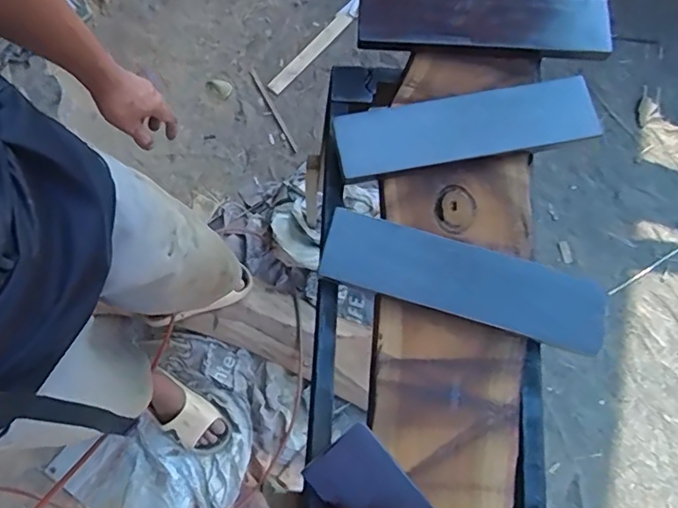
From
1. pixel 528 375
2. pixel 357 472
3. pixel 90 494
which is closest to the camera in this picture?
pixel 357 472

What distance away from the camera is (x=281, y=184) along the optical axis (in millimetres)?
1427

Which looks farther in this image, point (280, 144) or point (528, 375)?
point (280, 144)

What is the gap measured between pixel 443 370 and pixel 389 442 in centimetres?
9.5

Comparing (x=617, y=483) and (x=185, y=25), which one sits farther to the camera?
(x=185, y=25)

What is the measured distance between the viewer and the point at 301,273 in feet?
4.481

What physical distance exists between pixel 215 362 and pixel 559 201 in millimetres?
979

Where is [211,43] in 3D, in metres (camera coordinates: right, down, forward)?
(-0.364, -0.602, 1.540)

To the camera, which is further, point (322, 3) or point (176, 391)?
point (322, 3)

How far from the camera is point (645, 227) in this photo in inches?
57.14

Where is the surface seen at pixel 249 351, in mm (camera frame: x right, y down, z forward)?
(-220, 239, 1324)

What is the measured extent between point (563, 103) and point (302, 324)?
836mm

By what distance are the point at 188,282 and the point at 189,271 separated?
0.071 ft

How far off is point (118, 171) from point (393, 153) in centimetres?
31.1

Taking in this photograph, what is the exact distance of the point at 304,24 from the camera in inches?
62.68

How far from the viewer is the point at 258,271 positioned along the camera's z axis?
1370mm

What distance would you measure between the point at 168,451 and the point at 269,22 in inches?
47.19

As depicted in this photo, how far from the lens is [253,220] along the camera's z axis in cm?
140.9

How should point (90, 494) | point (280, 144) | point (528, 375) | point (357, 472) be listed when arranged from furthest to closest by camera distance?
point (280, 144)
point (90, 494)
point (528, 375)
point (357, 472)

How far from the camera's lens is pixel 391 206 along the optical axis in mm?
632

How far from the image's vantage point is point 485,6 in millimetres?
681

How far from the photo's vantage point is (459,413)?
0.575 m

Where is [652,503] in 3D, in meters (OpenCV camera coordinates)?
(0.709, 0.567, 1.276)
